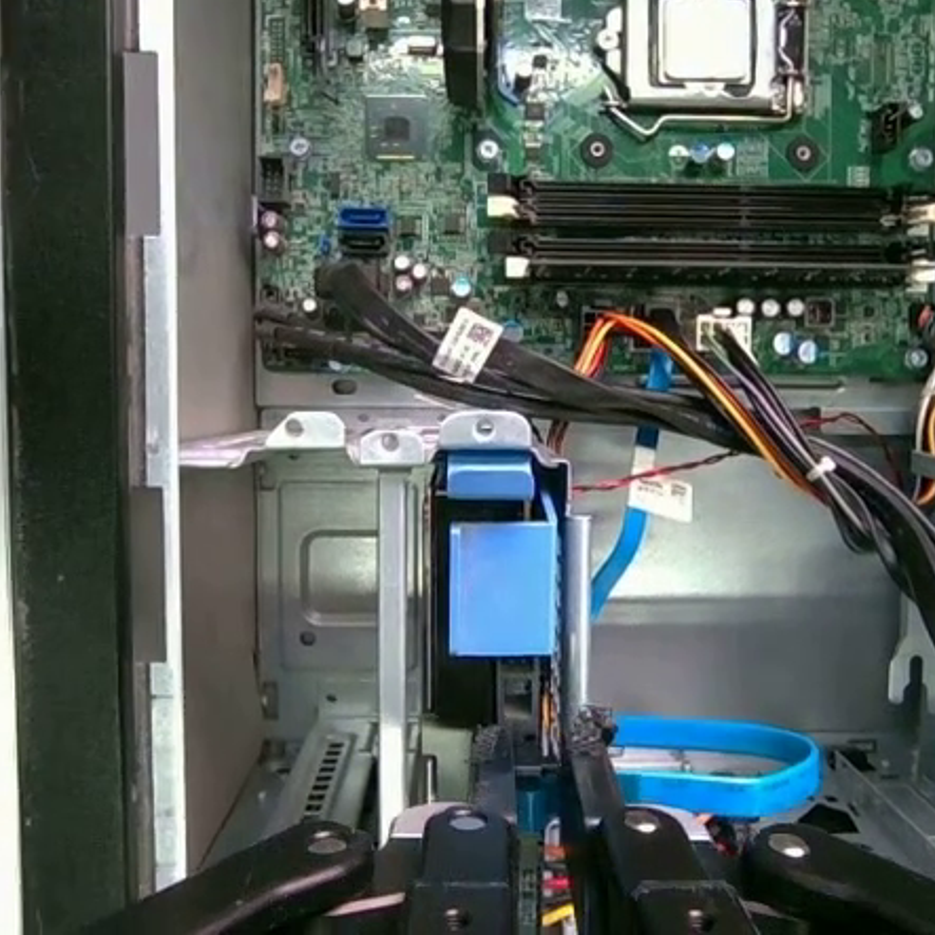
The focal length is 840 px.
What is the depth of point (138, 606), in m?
0.147
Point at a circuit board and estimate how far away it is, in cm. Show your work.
Pixel: (332, 110)
Edges: (258, 143), (933, 151)
Apparent size = √((933 − 258)² + (151 − 143)²) = 675 px
Physical size ≈ 24.1 cm
Distance from the camera = focal length × physical size / apparent size = 840 × 24.1 / 675 = 30.0 cm
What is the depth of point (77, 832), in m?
0.145
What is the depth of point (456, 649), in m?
0.161
